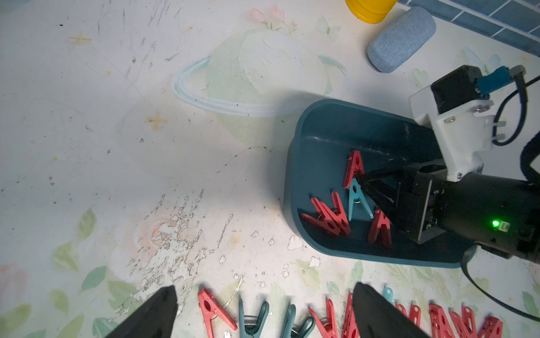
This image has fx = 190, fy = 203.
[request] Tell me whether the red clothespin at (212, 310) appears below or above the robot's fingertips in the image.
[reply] Below
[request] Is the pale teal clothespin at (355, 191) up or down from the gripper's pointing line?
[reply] Down
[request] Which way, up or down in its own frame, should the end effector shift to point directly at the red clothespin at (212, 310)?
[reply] Down
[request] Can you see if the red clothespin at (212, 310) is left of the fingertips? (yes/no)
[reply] Yes
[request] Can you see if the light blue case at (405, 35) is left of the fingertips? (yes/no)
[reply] No
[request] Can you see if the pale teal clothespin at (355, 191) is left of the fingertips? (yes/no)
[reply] No
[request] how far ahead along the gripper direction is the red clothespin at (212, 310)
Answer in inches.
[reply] 2.5 in
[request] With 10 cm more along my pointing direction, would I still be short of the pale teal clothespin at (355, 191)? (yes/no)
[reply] Yes
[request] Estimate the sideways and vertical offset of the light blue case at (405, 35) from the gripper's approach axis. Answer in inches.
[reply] Right 9.3 in, then up 5.7 in
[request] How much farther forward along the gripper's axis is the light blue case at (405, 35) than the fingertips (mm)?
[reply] 318 mm
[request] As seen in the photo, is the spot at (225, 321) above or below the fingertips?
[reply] Below
